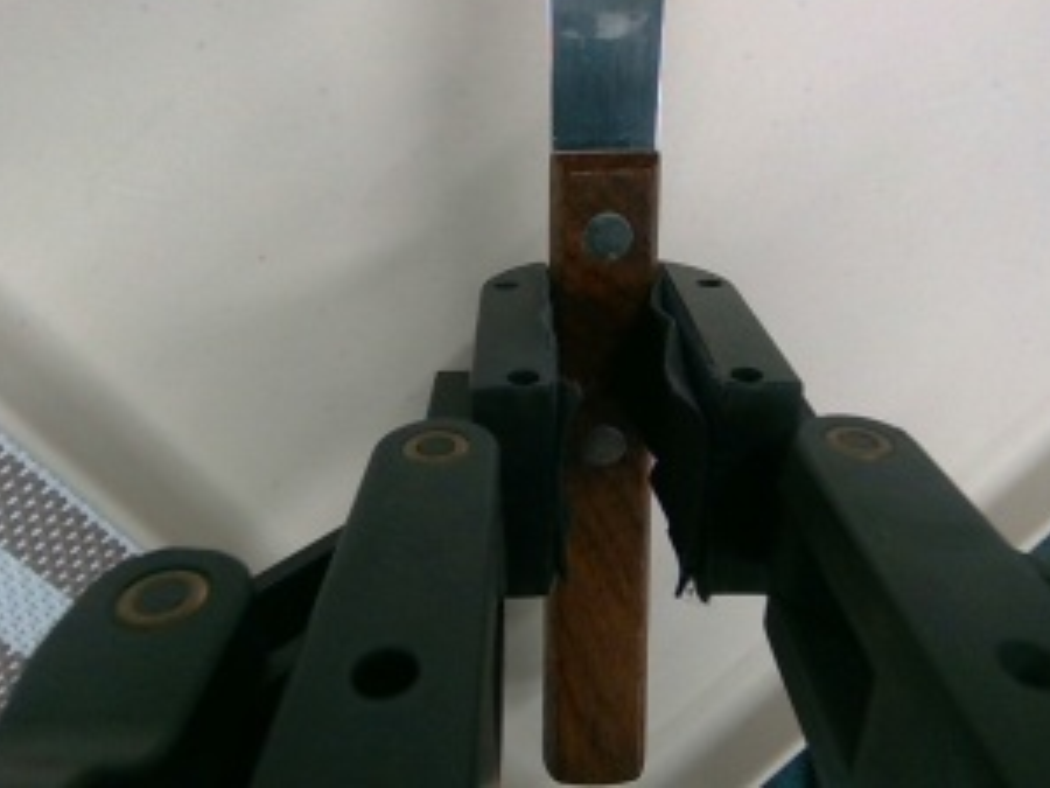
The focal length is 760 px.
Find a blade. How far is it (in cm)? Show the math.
Location: (596, 33)
Edges: (554, 49), (659, 49)
Apparent size = 659 − 554 = 105 px
Actual size ≈ 1.2 cm
Depth = focal length × actual size / apparent size = 760 × 1.2 / 105 = 8.7 cm
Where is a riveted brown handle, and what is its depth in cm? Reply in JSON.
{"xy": [603, 183], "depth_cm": 9.0}
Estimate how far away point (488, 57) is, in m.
0.106
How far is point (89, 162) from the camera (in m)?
0.095
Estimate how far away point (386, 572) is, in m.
0.058
